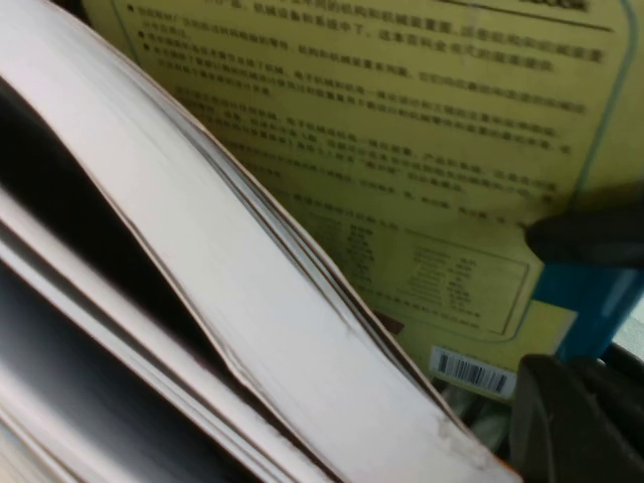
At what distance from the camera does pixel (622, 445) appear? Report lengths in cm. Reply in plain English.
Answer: In camera coordinates, pixel (622, 445) has a depth of 8.1 cm.
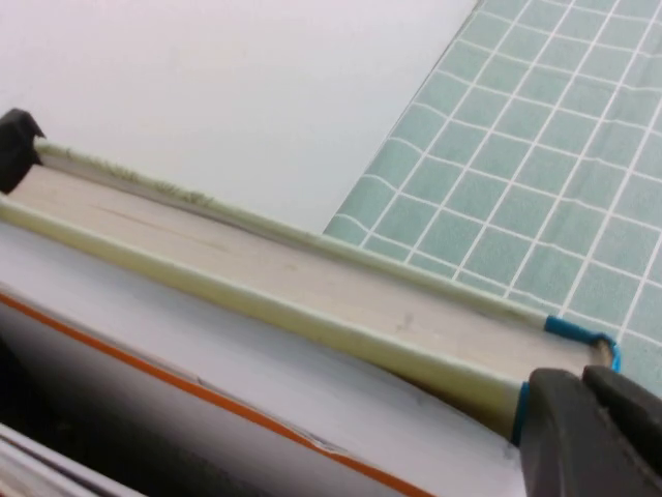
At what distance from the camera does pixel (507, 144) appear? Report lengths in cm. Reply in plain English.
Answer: In camera coordinates, pixel (507, 144) has a depth of 58.3 cm.
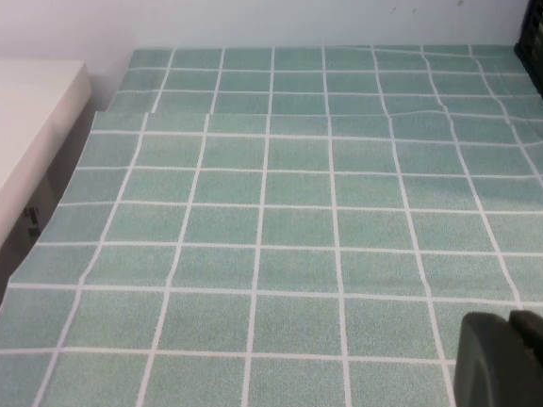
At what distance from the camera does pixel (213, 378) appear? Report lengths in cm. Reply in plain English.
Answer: In camera coordinates, pixel (213, 378) has a depth of 27.1 cm.
